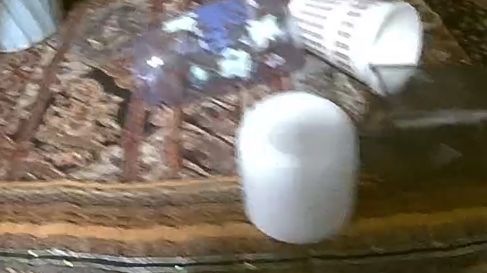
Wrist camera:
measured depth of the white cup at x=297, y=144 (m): 0.219
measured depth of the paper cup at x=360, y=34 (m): 0.288
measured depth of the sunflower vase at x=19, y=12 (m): 0.408
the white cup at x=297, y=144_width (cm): 6.4
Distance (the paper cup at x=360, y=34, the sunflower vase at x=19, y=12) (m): 0.365
